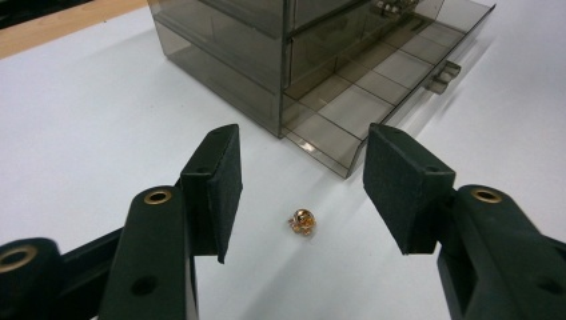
The z-distance from the camera to the tiny gold trinket is 147 millimetres.
The width of the tiny gold trinket is 13 millimetres.
